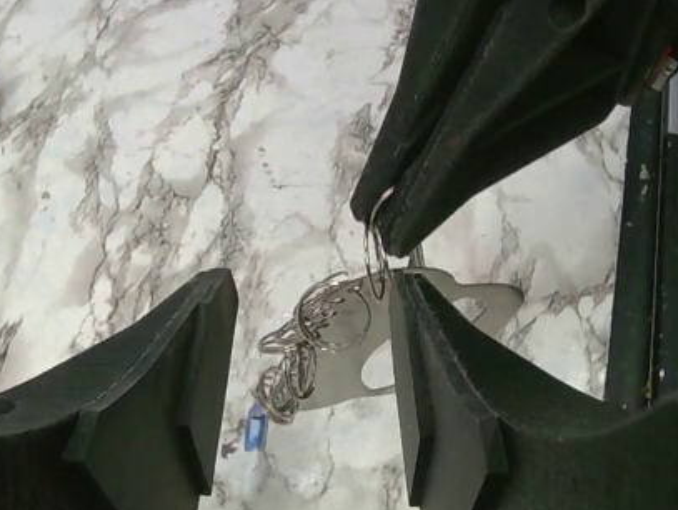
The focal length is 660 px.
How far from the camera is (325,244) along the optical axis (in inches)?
18.31

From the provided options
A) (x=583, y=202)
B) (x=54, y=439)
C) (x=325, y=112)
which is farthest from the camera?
(x=325, y=112)

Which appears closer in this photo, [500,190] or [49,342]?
[49,342]

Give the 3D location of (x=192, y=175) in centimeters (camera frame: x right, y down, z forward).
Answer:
(-11.3, -6.1, 49.9)

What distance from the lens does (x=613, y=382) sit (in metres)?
0.412

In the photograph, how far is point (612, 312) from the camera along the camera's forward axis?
43.7cm

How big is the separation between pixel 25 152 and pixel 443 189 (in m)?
0.446

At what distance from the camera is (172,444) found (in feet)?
0.335

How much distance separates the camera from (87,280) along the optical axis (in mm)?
454

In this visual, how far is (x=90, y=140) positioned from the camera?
51.9 centimetres

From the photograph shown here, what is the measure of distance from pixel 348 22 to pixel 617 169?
268mm

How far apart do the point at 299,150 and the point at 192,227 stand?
103 millimetres

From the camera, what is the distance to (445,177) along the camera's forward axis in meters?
0.167

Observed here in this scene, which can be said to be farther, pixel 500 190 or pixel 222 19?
pixel 222 19

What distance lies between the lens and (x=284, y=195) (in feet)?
1.600

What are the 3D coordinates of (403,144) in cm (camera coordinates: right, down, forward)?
(1.7, -2.9, 17.1)

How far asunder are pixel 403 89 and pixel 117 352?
103 millimetres

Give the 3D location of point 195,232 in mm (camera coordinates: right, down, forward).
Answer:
(-104, -17, 473)

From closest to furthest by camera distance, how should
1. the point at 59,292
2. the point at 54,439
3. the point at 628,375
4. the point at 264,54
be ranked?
1. the point at 54,439
2. the point at 628,375
3. the point at 59,292
4. the point at 264,54

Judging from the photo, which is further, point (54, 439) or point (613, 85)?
point (613, 85)

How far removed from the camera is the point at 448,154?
16.3 centimetres

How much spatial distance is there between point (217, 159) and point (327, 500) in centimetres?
26.4

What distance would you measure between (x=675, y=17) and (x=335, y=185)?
1.138ft
